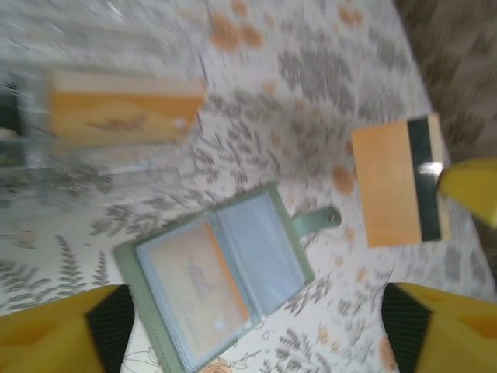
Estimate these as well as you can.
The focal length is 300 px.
> How far should you strafe to line up with the card holder seen at (207, 276) in centimeters? Answer in JSON. Positive means right.
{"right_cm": -3.6}
> How far off is the card holder seen at (207, 276) from whoever took this picture in centimeters? Answer in JSON.
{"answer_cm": 23.3}
